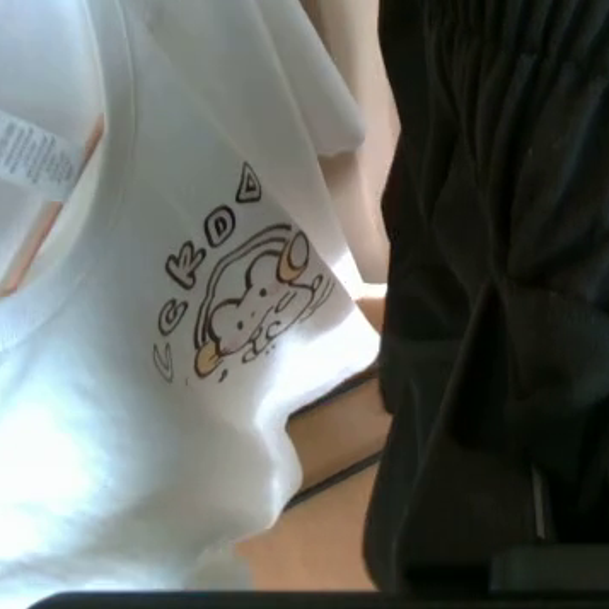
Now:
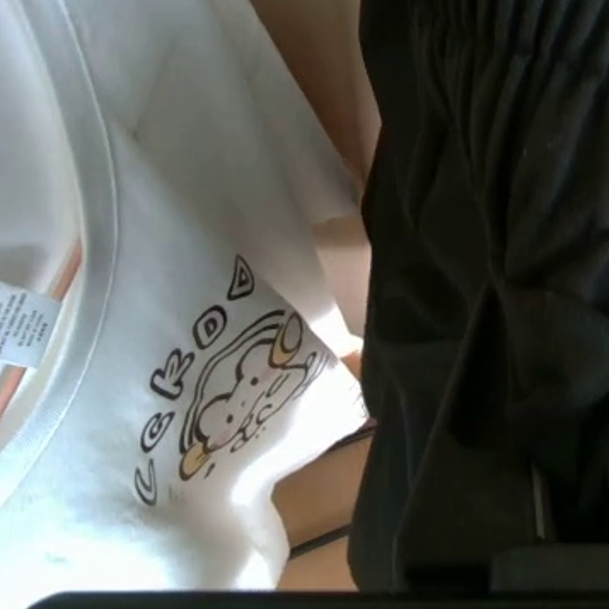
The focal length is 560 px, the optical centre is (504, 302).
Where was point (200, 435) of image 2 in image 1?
[212, 335]
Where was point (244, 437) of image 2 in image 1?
[255, 349]
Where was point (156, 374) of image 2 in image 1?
[170, 259]
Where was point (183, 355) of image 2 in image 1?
[195, 249]
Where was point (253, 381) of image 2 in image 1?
[262, 292]
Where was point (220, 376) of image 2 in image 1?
[231, 279]
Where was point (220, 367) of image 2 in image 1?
[231, 270]
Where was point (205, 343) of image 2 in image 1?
[215, 242]
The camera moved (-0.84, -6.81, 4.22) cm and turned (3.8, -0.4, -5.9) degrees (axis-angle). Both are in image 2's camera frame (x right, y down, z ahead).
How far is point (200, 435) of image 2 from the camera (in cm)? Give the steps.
Same point in image 1: (212, 335)
Lens distortion: small
Without the rotation = (212, 335) rotated by (-3.8, 0.4, 5.9) degrees = (212, 342)
Shift in y = 342 - 435 = -93 px
Pixels from centre = 342 - 302 = 40 px
Depth = (focal length × move down - pixels from centre × move ahead) / shift = (560 × (-6.81) - 40 × 4.22) / (-93) = (-3813.6 - 168.8) / (-93) = -3982.4 / (-93) = 42.8 cm
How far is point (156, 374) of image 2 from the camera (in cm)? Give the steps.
Same point in image 1: (170, 259)
Lens distortion: small
Without the rotation = (170, 259) rotated by (-3.8, 0.4, 5.9) degrees = (181, 263)
Shift in y = 263 - 374 = -111 px
Pixels from centre = 263 - 302 = -39 px
Depth = (focal length × move down - pixels from centre × move ahead) / shift = (560 × (-6.81) - (-39) × 4.22) / (-111) = (-3813.6 - (-164.58)) / (-111) = -3649.02 / (-111) = 32.9 cm
